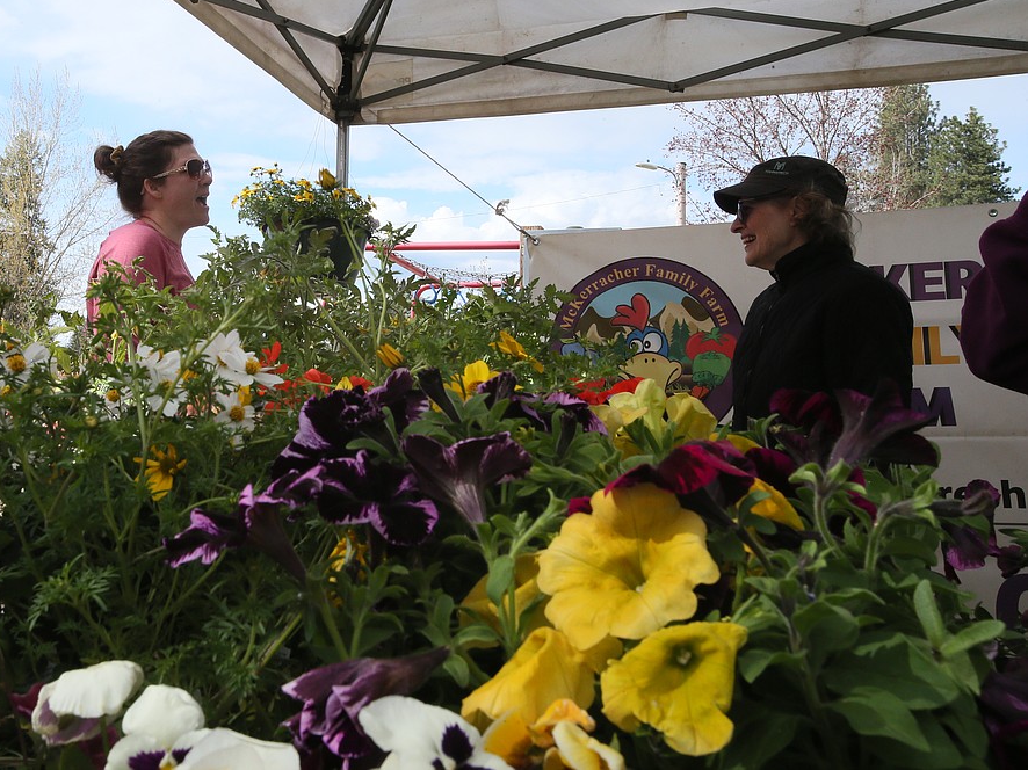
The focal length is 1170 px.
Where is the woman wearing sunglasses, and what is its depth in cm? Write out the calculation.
Pixel: (811, 291)
Opposite edges: (779, 159), (833, 392)
Size in the image = sqrt((833 - 779)**2 + (392 - 159)**2) = 239 px
Actual size ~ 52.9 cm
Distance from the camera = focal length * actual size / size in the image = 1170 * 52.9 / 239 = 259.0 cm
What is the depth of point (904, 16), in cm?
337.9
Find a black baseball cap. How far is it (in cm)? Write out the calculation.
Pixel: (786, 182)
Opposite edges: (711, 194), (842, 174)
Size in the image = sqrt((842 - 711)**2 + (194 - 174)**2) = 133 px
Actual size ~ 30.5 cm
Distance from the camera = focal length * actual size / size in the image = 1170 * 30.5 / 133 = 268.3 cm
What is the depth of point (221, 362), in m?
1.246
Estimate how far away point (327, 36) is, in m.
3.640
